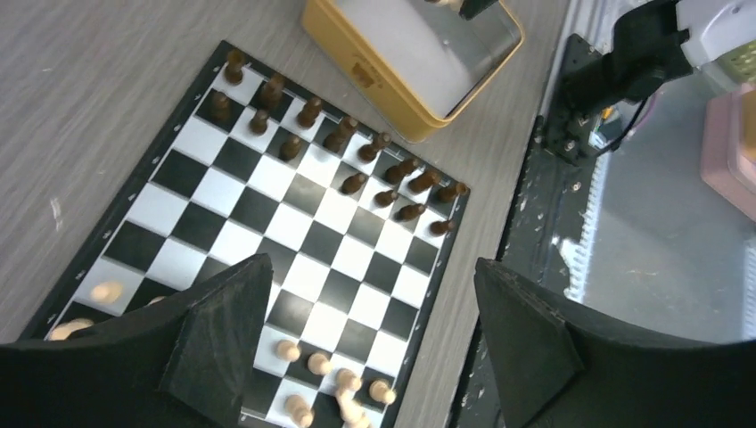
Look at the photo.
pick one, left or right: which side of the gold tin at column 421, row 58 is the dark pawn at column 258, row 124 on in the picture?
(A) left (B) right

(A) left

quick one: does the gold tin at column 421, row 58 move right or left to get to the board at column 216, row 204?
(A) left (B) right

(A) left

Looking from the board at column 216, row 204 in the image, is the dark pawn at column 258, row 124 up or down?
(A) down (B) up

(B) up

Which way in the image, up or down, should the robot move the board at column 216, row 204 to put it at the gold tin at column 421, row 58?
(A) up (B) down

(A) up

